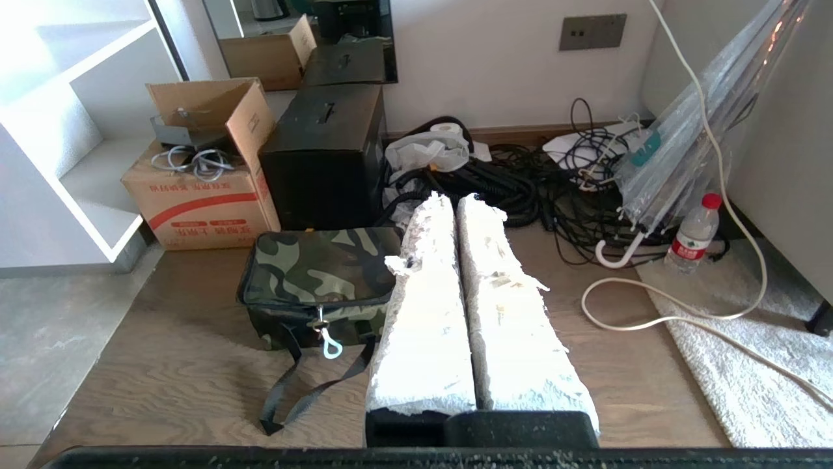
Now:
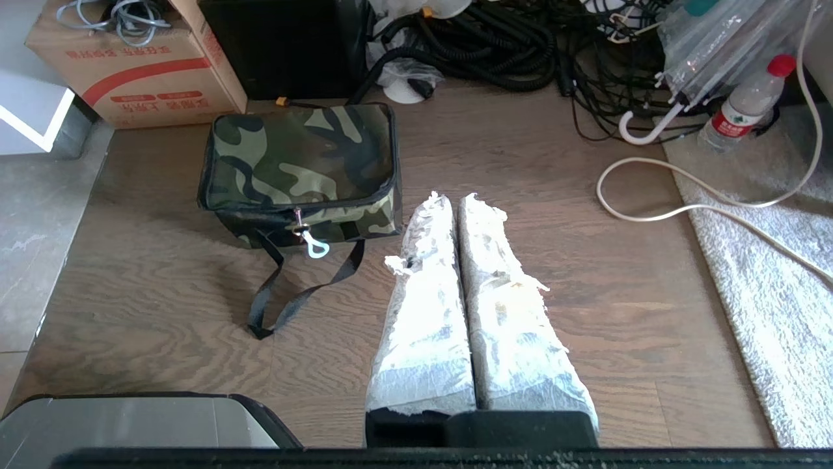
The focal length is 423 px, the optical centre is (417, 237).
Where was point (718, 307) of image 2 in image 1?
[706, 409]
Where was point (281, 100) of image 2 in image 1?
[309, 230]
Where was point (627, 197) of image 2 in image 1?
[609, 311]
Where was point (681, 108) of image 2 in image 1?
[642, 236]
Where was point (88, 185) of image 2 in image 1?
[133, 295]
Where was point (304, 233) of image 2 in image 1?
[323, 330]
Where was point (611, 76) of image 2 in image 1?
[585, 215]
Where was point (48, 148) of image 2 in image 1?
[112, 259]
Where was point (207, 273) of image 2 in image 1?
[227, 372]
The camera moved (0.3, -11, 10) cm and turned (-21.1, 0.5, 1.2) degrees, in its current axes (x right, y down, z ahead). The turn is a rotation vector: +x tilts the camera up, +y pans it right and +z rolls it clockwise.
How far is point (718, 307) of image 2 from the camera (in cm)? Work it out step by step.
In image 1: (706, 409)
Lens distortion: small
With the camera's turn undone = (706, 409) rotated by (21.1, -0.5, -1.2) degrees = (682, 239)
Shift in y = 239 − 307 = -68 px
Pixels from centre = 239 − 237 = 2 px
Depth = (focal length × move down − pixels from centre × move ahead) / shift = (423 × (-11) − 2 × 10) / (-68) = (-4653 − 20) / (-68) = -4673 / (-68) = 68.7 cm
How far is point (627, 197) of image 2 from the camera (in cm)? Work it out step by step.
In image 1: (609, 311)
Lens distortion: small
With the camera's turn undone = (609, 311) rotated by (21.1, -0.5, -1.2) degrees = (605, 149)
Shift in y = 149 − 197 = -48 px
Pixels from centre = 149 − 237 = -88 px
Depth = (focal length × move down − pixels from centre × move ahead) / shift = (423 × (-11) − (-88) × 10) / (-48) = (-4653 − (-880)) / (-48) = -3773 / (-48) = 78.6 cm
